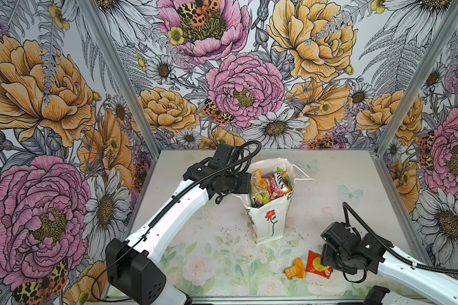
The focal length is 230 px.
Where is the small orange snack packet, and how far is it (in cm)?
(298, 270), 83.7 cm
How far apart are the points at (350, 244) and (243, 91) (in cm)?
73.5
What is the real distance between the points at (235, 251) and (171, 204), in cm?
47.7
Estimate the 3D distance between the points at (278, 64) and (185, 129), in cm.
54.2
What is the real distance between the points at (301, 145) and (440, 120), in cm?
59.4
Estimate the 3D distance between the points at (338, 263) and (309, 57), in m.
0.747
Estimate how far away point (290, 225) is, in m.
0.965
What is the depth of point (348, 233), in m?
0.625
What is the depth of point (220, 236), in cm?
92.7
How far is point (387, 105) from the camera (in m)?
1.074
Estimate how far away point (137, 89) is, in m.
0.992
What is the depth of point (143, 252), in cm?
42.2
